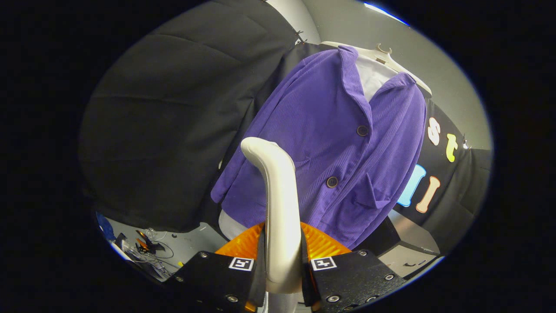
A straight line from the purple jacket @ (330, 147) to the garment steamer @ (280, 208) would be 194 mm long.
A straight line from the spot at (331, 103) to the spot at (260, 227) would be 278 mm long.
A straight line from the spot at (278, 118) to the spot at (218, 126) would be 584 mm long.
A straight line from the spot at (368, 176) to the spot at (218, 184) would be 346 mm long.
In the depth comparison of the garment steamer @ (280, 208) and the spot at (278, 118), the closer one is the garment steamer @ (280, 208).
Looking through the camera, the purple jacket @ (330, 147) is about 264 mm away.
